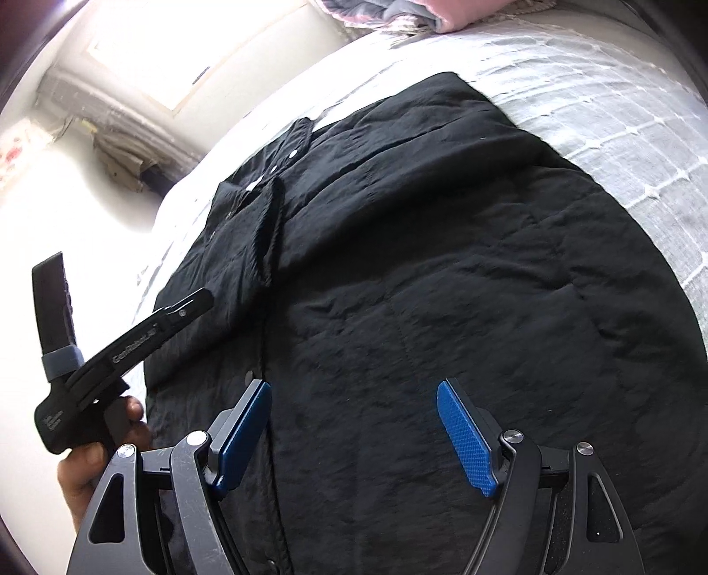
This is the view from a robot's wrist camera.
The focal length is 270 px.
Which is nearest the camera out of the spot at pixel [304, 388] and the spot at pixel [448, 442]? Use a full sentence.
Answer: Of the spot at pixel [304, 388] and the spot at pixel [448, 442], the one in front from the camera's view is the spot at pixel [448, 442].
How far does the camera sit from the jacket at [443, 266]? A rough figure will do. Use a full sentence.
Answer: In camera coordinates, the jacket at [443, 266] has a depth of 166 millimetres.
What's the camera depth reading for the spot at pixel [441, 286]? A rough figure will do. Use a full sentence.
Answer: The depth of the spot at pixel [441, 286] is 162 millimetres.
Which is more close to camera, the spot at pixel [552, 168] or the spot at pixel [129, 262]? Use a full sentence.
Answer: Looking at the spot at pixel [552, 168] and the spot at pixel [129, 262], what sits nearer the lens is the spot at pixel [552, 168].
Which of the two, the spot at pixel [456, 86] or the spot at pixel [413, 481], is further from the camera? Use a full sentence.
Answer: Looking at the spot at pixel [456, 86] and the spot at pixel [413, 481], the one further back is the spot at pixel [456, 86].
